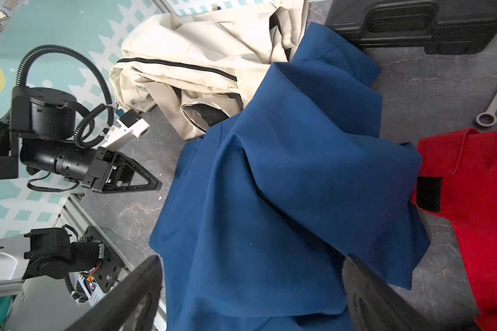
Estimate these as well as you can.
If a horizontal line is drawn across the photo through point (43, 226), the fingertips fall below it.
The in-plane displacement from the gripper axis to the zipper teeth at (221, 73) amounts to 6.9 cm left and 4.2 cm up.
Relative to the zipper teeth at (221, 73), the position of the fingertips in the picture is lower.
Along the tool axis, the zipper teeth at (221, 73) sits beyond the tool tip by 40.1 cm.
